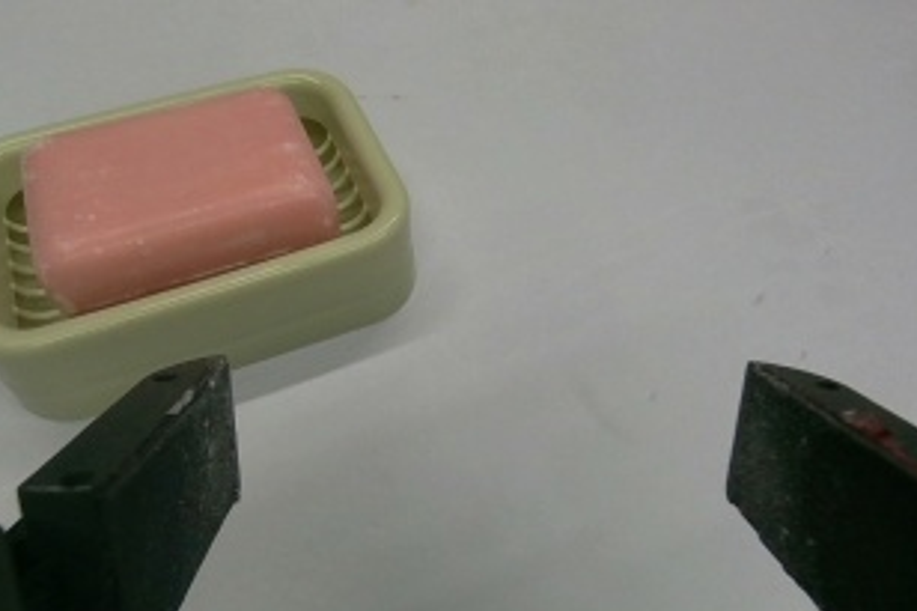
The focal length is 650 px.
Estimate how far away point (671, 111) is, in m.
0.256
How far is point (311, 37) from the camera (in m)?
0.277
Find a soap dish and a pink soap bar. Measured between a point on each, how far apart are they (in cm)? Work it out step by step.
Soap dish: at (326, 290), depth ≈ 18.0 cm
Pink soap bar: at (180, 192), depth ≈ 16.5 cm
Offset in the image plane ≈ 4.3 cm
Depth offset = 18.0 − 16.5 = 1.5 cm
Straight-line distance = √(offset in the image plane² + depth offset²) = √(4.3² + 1.5²) = 4.6 cm
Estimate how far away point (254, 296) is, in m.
0.170
